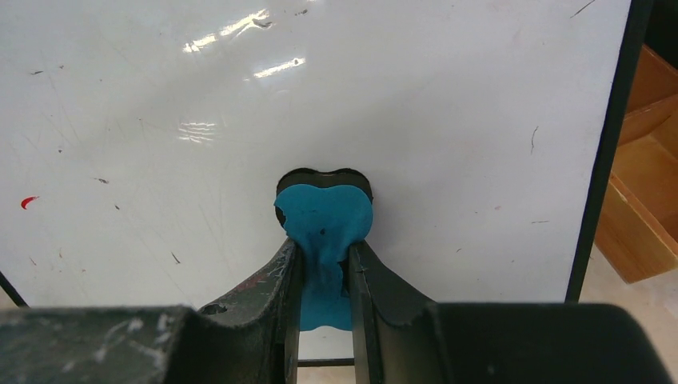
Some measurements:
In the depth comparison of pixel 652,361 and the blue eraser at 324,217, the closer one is pixel 652,361.
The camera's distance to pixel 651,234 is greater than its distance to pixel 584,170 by 6.5 centimeters.
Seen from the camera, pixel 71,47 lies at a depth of 11.6 centimeters.
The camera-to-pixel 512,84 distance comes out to 10.8 centimeters.
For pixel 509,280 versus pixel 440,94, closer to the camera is pixel 440,94.
